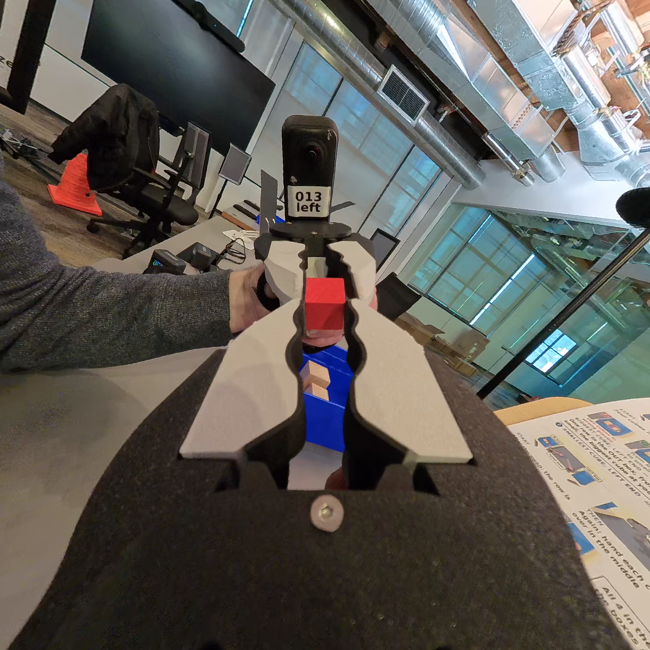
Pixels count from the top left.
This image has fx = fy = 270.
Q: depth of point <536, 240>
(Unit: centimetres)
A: About 493.2cm
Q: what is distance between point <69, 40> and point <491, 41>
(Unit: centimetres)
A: About 503.5cm
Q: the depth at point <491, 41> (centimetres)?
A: About 259.2cm
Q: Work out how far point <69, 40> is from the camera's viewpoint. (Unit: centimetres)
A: About 350.1cm
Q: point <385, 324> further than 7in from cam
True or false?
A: False
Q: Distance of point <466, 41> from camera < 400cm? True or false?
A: True
